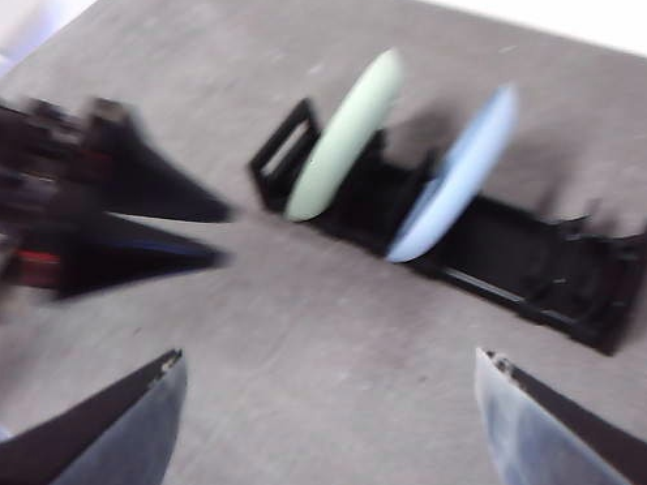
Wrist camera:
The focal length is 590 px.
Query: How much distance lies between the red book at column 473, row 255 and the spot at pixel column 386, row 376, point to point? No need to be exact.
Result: Not in view.
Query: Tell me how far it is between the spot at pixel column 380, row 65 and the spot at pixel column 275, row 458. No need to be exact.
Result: 376 millimetres.
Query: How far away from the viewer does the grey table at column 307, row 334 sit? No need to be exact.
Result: 596 millimetres.
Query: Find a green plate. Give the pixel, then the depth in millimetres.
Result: column 343, row 137, 536 millimetres
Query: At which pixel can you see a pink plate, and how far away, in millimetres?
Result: Not in the image.
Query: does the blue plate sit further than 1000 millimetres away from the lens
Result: Nope.
